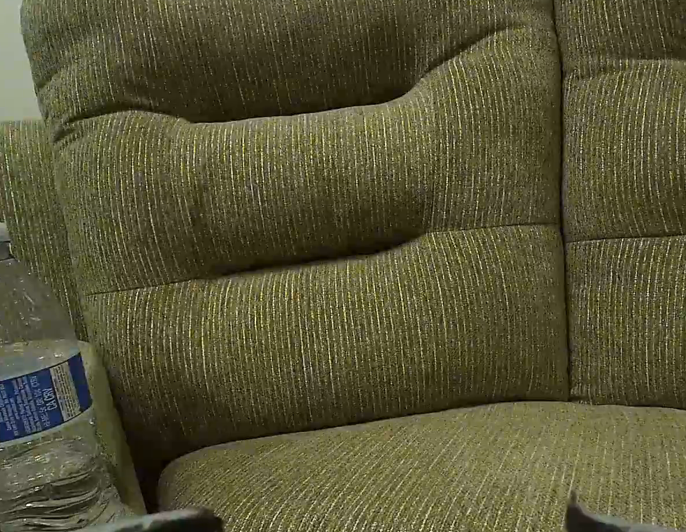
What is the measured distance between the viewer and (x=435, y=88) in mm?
726

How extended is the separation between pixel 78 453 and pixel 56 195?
2.076 feet

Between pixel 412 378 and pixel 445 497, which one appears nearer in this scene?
pixel 445 497

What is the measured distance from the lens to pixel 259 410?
665 mm

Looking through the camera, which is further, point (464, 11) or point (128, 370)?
point (464, 11)

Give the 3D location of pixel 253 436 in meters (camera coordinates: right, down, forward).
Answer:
(-0.112, 0.203, 0.670)

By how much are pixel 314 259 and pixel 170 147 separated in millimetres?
222

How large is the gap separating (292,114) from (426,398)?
41.2 centimetres

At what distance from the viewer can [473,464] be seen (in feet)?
1.55

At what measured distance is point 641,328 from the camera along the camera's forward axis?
607 mm

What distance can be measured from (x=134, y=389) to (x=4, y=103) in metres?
0.67

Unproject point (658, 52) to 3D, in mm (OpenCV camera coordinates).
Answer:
(369, -261, 644)

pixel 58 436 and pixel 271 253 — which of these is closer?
pixel 58 436

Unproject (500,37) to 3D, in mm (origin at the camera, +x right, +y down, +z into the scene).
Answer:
(196, -294, 724)

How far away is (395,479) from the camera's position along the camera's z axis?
1.522 feet

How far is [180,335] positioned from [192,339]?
15 mm

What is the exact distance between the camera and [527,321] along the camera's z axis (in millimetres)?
668

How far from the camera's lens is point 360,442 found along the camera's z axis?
56.9 centimetres

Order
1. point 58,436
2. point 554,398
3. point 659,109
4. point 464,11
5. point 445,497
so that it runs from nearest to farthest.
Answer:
1. point 58,436
2. point 445,497
3. point 659,109
4. point 554,398
5. point 464,11

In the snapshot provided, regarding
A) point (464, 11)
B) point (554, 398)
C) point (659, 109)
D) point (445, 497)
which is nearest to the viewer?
point (445, 497)

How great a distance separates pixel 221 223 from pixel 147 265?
10.4 centimetres

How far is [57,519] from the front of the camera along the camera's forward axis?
26.4cm

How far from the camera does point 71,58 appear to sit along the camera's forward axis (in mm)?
744
